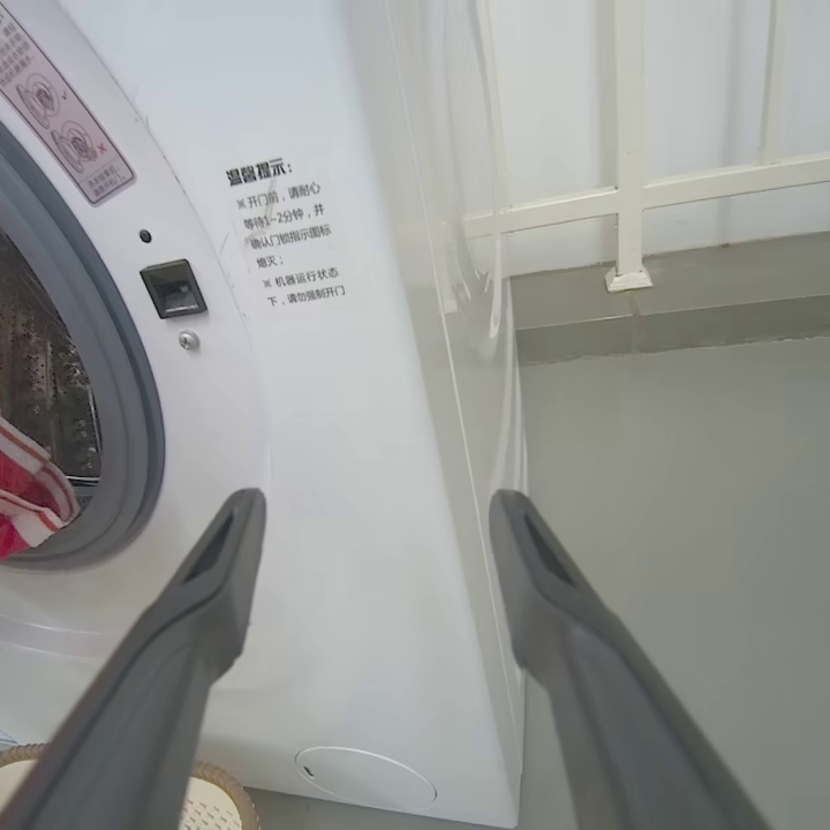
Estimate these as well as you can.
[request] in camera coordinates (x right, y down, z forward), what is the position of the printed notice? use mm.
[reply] (-25, -67, 169)
